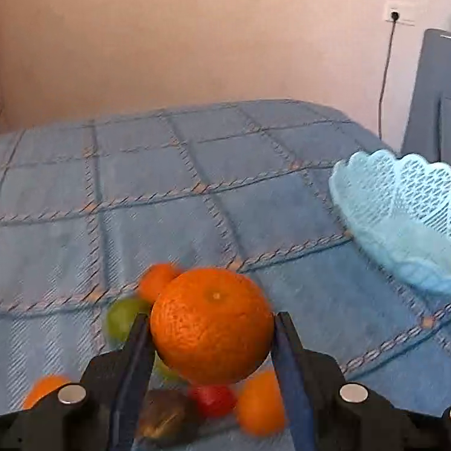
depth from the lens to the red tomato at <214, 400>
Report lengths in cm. ~20.9 cm
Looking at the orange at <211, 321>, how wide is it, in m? ~0.037 m
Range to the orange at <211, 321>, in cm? ~10.3 cm
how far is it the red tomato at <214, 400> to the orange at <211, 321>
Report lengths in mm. ~132 mm
